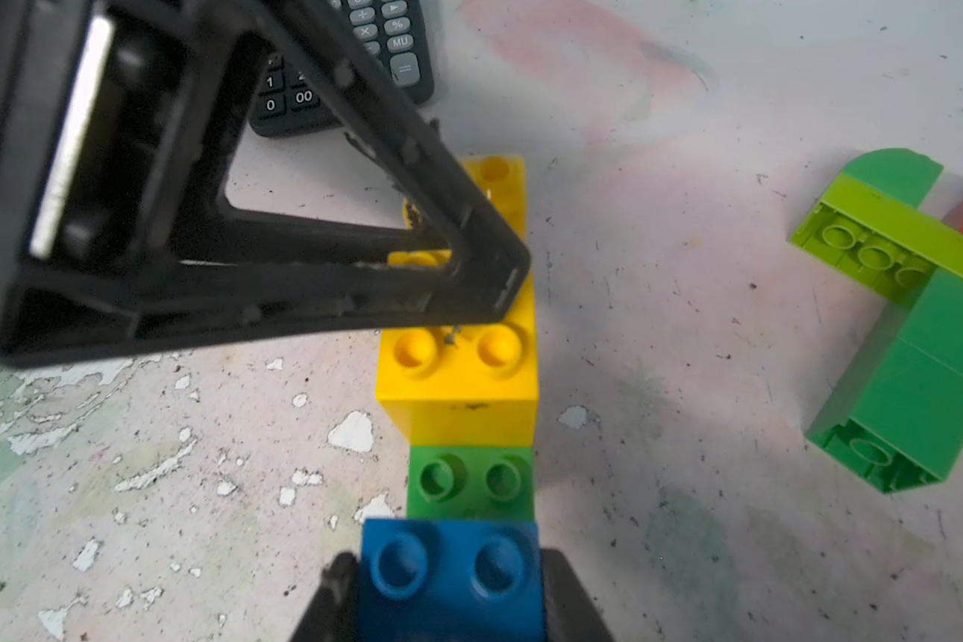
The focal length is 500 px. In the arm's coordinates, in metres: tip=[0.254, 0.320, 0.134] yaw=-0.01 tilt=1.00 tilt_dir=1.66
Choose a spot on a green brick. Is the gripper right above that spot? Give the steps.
Green brick: pixel (466, 481)
Going straight down, the gripper lands at: (440, 573)
Error right in the picture ≈ 0.004 m
Error up in the picture ≈ 0.018 m
Picture right, in the arm's axes = (cos(yaw), sin(yaw)) = (cos(-0.01), sin(-0.01)) = (1.000, -0.010)
Picture up, in the arm's axes = (-sin(yaw), cos(yaw)) = (0.010, 1.000)
Move = error right · picture right + error up · picture up = 0.004 · (1.000, -0.010) + 0.018 · (0.010, 1.000) = (0.004, 0.018) m
Target = tip + move = (0.254, 0.320) + (0.004, 0.018) = (0.258, 0.338) m
Distance to move = √(0.004² + 0.018²) = 0.018 m
Lined up (within 0.02 m)? 0.018 < 0.02, so yes
